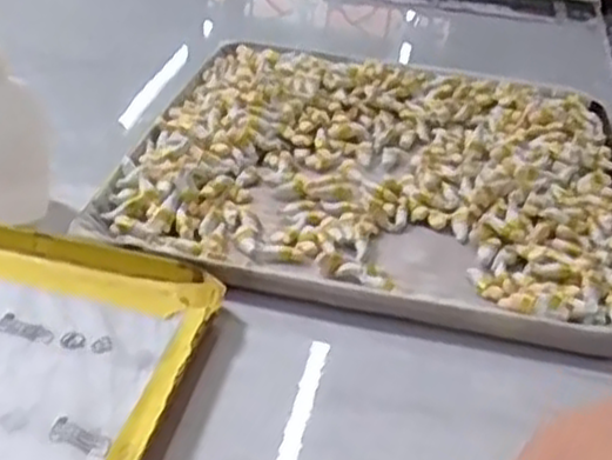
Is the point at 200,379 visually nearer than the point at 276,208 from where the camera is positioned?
Yes

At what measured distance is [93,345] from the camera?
0.317 metres

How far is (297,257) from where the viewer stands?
0.374m

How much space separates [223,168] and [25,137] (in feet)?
0.310

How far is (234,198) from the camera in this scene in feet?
1.350

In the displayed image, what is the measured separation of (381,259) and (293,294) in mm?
52

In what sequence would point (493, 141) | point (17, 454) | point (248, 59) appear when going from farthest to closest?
1. point (248, 59)
2. point (493, 141)
3. point (17, 454)

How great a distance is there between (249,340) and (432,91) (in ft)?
0.741

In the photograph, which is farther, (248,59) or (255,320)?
(248,59)

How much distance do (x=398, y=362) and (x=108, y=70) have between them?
0.957 ft

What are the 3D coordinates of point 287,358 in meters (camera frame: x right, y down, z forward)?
(-0.007, 0.049, 0.331)

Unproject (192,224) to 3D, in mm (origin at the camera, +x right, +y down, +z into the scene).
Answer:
(-50, -3, 379)

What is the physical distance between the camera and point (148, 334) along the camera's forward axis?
0.327 m

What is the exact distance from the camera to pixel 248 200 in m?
0.413

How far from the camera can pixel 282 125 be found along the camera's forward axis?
455 mm

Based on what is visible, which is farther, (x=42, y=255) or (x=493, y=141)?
(x=493, y=141)

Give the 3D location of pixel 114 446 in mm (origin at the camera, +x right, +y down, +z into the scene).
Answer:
(-62, 70, 281)

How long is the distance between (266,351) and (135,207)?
9.5 cm

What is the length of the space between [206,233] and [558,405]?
162mm

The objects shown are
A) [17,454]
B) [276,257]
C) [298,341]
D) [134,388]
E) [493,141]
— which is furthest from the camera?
[493,141]

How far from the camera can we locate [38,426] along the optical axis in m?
0.285

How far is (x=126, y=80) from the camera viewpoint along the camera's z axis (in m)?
0.517

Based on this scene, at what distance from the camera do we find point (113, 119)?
0.481 metres
